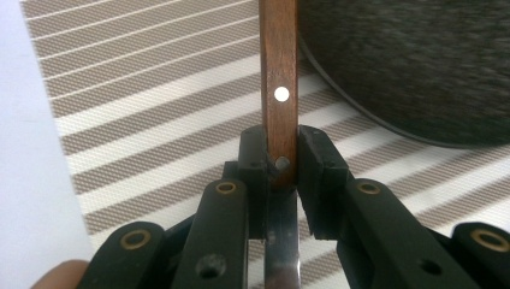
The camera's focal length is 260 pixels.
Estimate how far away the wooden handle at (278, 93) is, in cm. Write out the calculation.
Physical size ≈ 1.3 cm
Opposite edges: (262, 94), (295, 93)
Size in pixels = √((295 - 262)² + (94 - 93)²) = 33 px
Depth = focal length × physical size / size in pixels = 260 × 1.3 / 33 = 10.2 cm
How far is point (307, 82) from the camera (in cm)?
16.2
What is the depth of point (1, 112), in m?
0.145
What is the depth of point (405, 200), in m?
0.155
